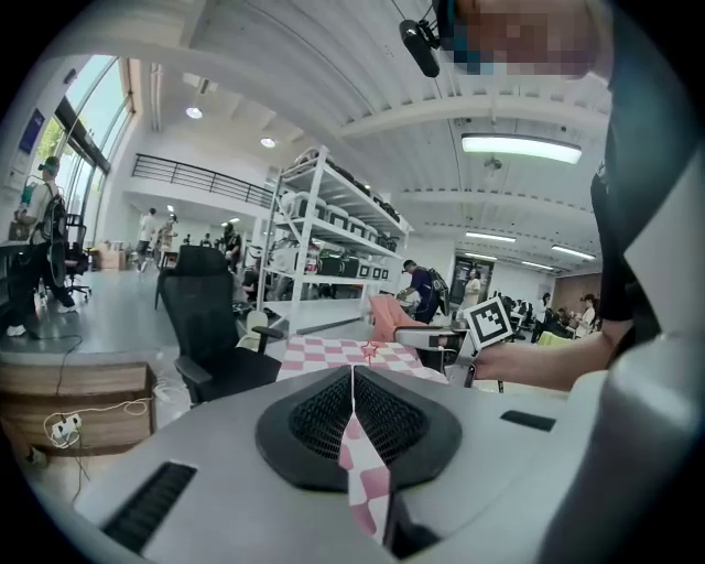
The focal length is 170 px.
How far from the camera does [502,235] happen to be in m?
3.557

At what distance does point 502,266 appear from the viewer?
4.814 metres

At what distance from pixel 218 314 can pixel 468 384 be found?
49.94 inches

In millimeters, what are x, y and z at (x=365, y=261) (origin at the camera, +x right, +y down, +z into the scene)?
(166, -260, 2022)

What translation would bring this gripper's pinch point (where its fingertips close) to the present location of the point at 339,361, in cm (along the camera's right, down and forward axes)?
(-5.8, 27.9, 54.6)

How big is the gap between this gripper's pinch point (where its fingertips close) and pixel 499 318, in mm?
237

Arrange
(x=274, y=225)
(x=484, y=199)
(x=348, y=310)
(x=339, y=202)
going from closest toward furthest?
(x=274, y=225) → (x=339, y=202) → (x=348, y=310) → (x=484, y=199)

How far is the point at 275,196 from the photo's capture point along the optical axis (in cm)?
137.3

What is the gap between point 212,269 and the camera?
34.22 inches

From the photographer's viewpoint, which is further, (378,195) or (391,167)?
(391,167)

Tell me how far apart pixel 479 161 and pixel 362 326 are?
10.628ft

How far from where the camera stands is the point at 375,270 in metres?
2.283

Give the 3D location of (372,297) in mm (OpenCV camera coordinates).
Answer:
(248, 180, 1924)

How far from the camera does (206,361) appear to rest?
770 millimetres

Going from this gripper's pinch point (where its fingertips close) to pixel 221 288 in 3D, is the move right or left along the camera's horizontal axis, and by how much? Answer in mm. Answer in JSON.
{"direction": "left", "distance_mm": 876}

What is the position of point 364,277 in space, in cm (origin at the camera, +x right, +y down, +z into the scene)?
(15.6, -7.1, 207.2)

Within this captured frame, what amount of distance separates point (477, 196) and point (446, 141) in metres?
1.349

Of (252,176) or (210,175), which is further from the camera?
(252,176)

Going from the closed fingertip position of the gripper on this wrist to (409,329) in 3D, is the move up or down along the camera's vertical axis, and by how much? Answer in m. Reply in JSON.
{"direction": "down", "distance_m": 0.030}

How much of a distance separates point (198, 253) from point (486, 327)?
49.60 inches

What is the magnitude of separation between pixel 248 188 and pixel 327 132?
582.0 cm

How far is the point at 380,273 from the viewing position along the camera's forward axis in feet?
8.061

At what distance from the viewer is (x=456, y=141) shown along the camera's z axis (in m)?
1.445

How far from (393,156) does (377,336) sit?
2.527 meters

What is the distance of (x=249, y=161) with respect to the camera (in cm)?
504.8

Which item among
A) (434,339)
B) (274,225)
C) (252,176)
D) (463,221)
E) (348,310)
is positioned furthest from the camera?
(252,176)
